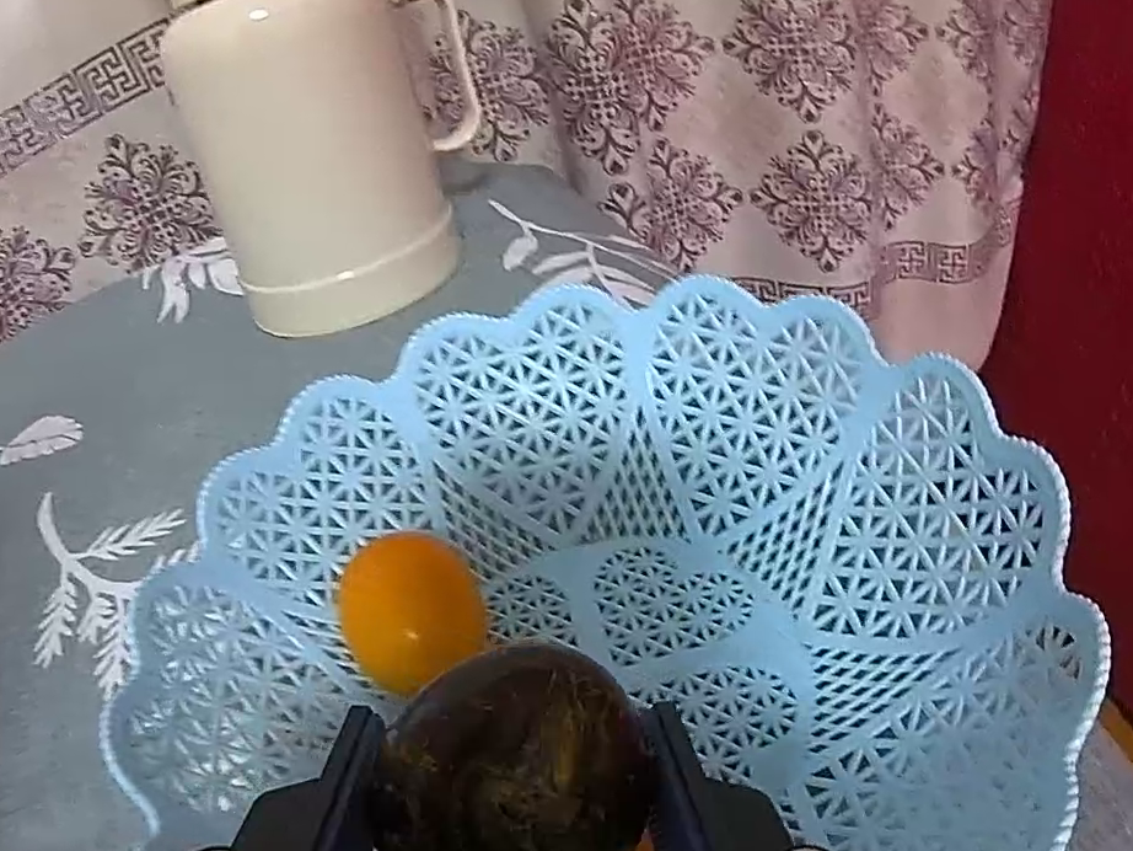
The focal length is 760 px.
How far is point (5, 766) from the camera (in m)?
0.208
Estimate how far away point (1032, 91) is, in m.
0.655
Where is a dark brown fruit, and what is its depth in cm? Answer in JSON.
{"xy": [515, 776], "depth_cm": 9.4}
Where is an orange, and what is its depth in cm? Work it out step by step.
Position in the image: (412, 610)
Edge pixels: (347, 645), (468, 568)
Span in pixels = √((468 − 347)² + (645 − 568)²) = 143 px
Physical span ≈ 3.7 cm
Distance = focal length × physical span ÷ span in pixels = 760 × 3.7 ÷ 143 = 19.7 cm
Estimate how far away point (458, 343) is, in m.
0.229
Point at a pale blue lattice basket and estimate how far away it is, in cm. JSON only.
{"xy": [801, 538], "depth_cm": 19.6}
